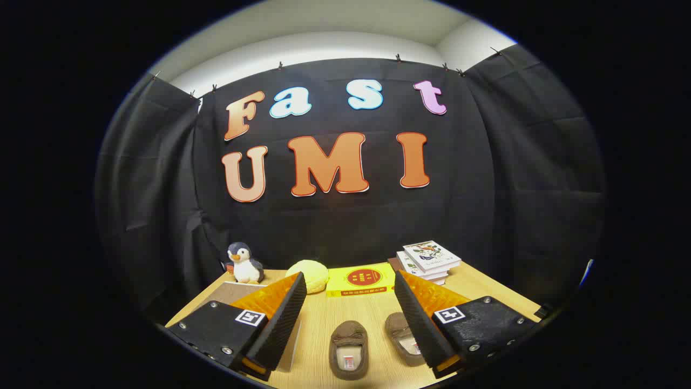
For my depth test, please say which of the yellow box at pixel (360, 280) and the point at (374, 247) is the farther object.
[1] the yellow box at pixel (360, 280) [2] the point at (374, 247)
2
Distance of the point at (474, 202) from the lens?
[1] 156.0 cm [2] 82.7 cm
2
Depth of the point at (352, 215) from the viewer?
[1] 82.8 cm [2] 128.2 cm
1
With the point at (233, 308) as zero, what's the depth of the penguin toy at pixel (244, 263)?
[1] 25.0 cm [2] 51.8 cm
2
